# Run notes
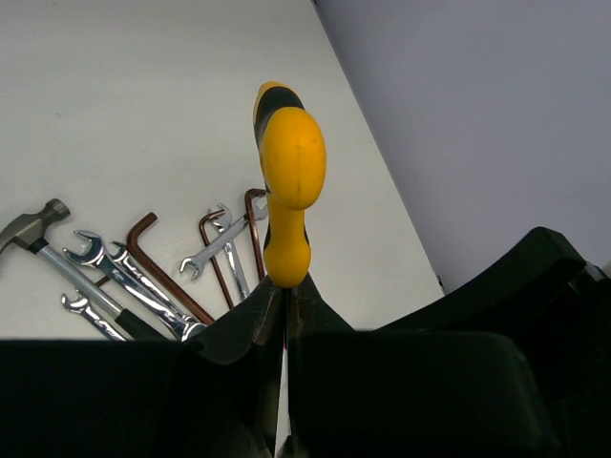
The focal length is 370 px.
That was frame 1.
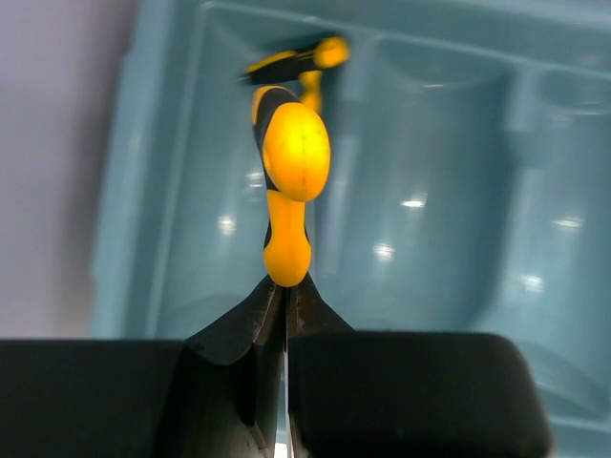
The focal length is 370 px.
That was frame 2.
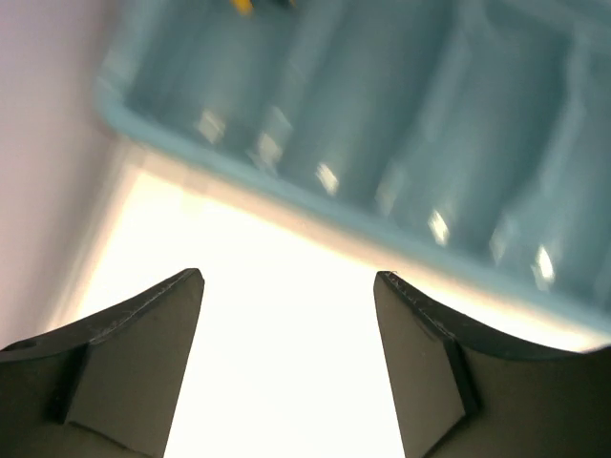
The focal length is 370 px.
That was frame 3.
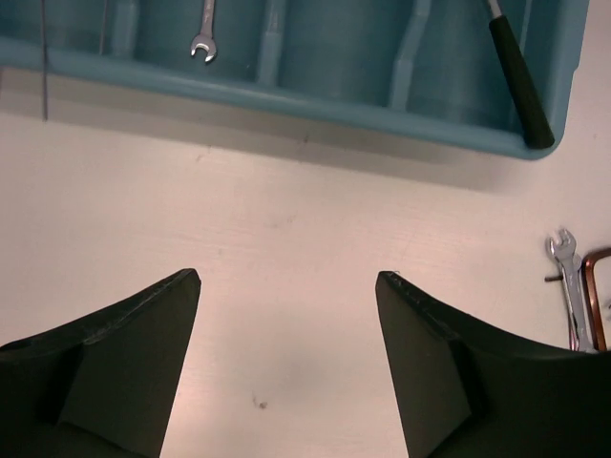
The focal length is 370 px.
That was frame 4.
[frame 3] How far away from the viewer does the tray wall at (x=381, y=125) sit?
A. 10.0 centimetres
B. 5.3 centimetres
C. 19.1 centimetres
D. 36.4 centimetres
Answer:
D
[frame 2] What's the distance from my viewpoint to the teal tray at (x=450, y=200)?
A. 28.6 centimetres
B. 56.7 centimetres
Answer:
A
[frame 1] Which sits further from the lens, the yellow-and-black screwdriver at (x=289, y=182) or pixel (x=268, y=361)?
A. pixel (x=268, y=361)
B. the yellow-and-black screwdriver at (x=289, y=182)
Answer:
B
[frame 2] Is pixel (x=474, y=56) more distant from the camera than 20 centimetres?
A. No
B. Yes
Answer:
B
